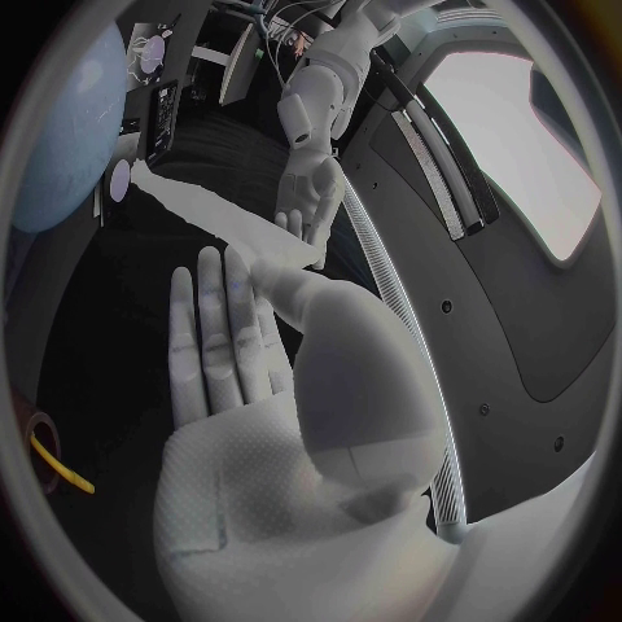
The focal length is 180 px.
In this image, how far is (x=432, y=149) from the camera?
1.019ft

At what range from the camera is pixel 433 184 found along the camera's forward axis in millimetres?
325

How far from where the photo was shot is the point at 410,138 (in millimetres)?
338

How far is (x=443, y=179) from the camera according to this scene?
310 mm
